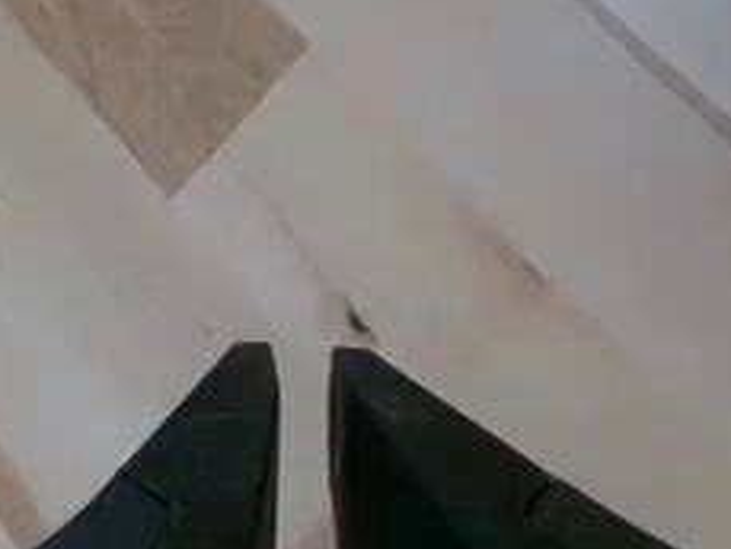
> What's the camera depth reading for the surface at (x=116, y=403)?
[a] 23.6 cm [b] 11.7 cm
a
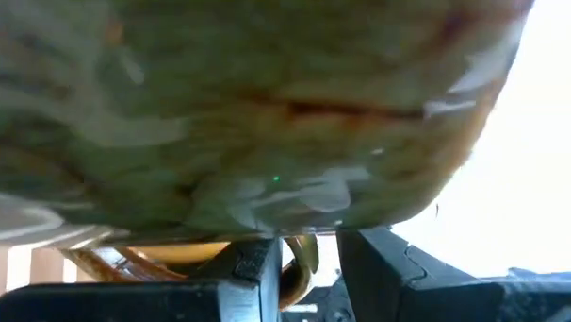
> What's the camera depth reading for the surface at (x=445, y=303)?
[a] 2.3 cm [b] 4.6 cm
b
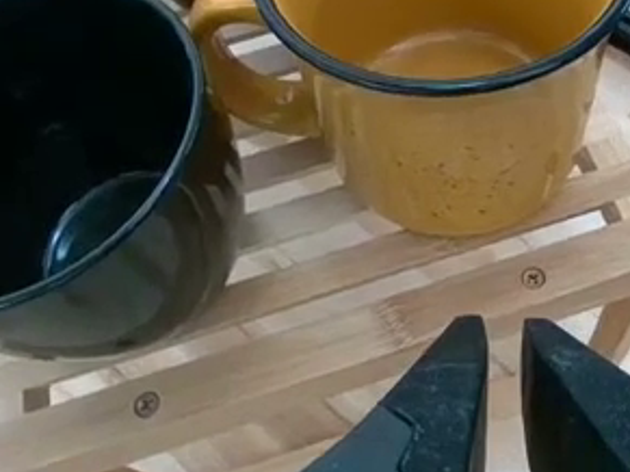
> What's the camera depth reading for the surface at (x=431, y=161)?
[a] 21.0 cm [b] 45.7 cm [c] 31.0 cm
a
